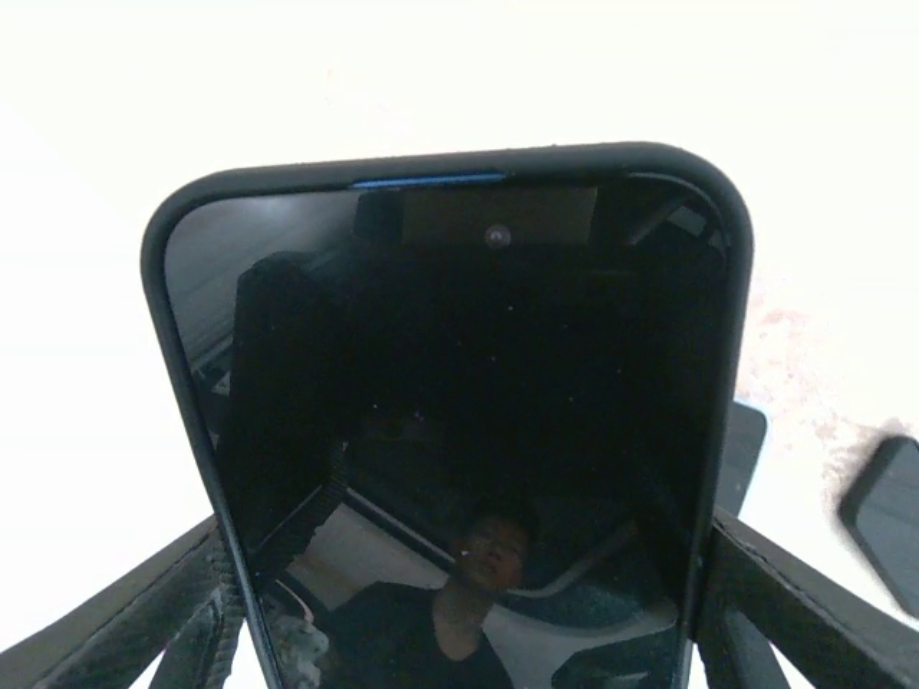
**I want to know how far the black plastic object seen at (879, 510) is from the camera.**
0.362 m.

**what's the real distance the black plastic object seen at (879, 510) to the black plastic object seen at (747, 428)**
0.150 m.

